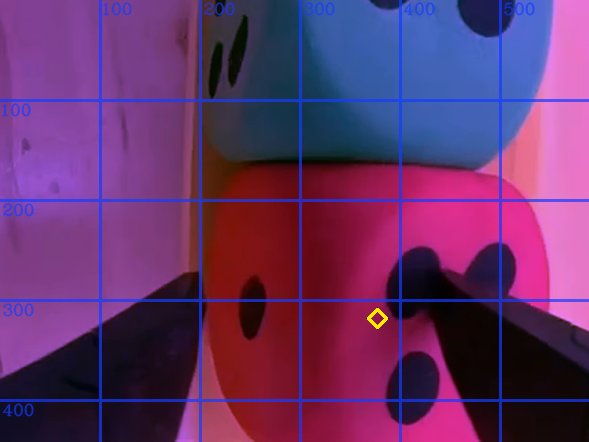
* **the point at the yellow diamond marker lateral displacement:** 1 centimetre right
